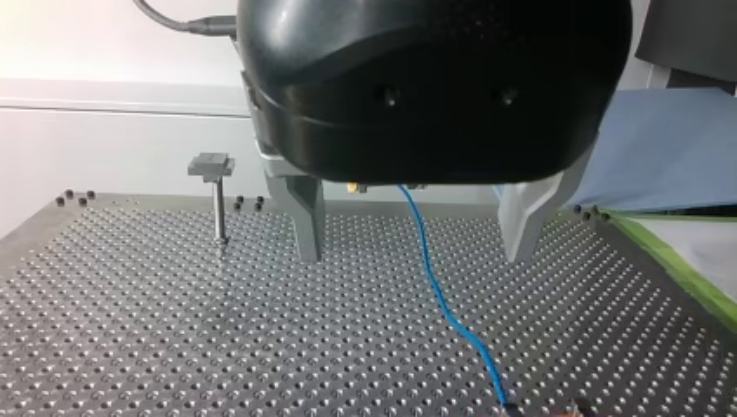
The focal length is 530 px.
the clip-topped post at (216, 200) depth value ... 629 millimetres
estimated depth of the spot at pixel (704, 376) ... 468 millimetres
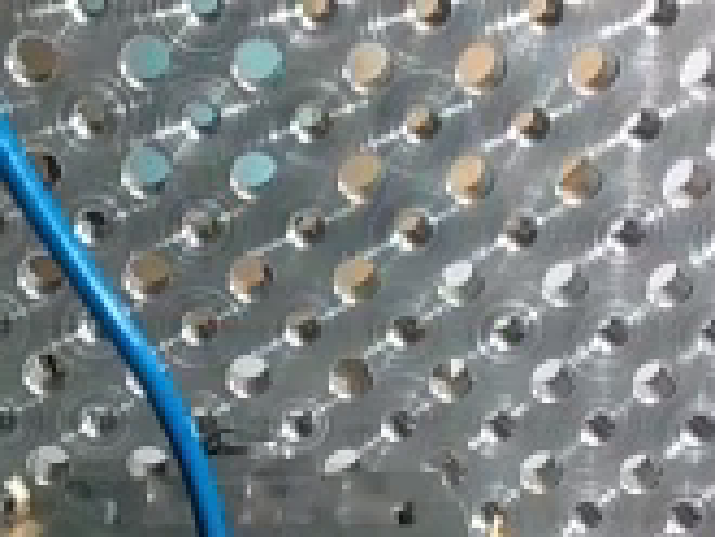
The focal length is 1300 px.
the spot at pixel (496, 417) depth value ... 269 millimetres
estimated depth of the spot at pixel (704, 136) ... 252 millimetres
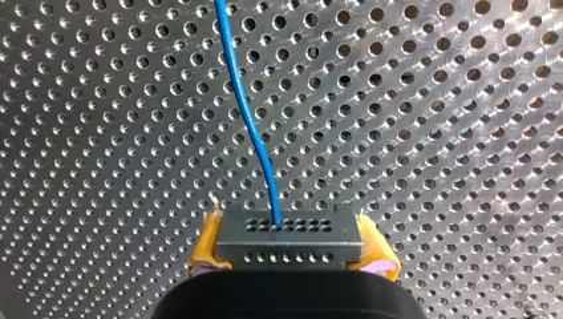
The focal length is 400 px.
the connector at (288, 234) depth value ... 126 millimetres
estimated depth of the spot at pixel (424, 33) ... 247 millimetres
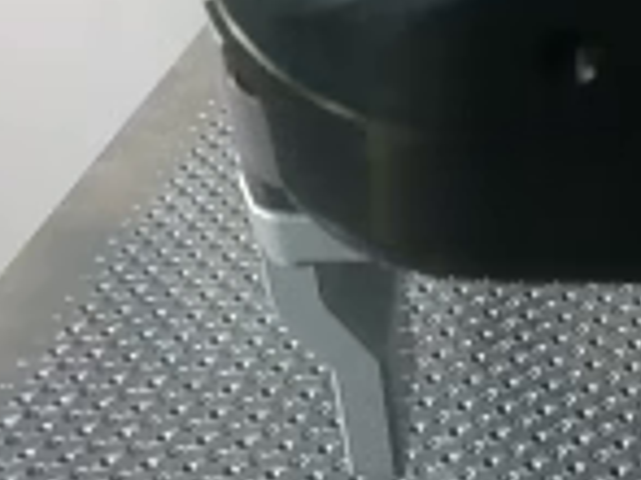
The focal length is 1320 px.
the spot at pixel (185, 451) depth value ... 643 millimetres
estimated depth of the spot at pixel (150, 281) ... 775 millimetres
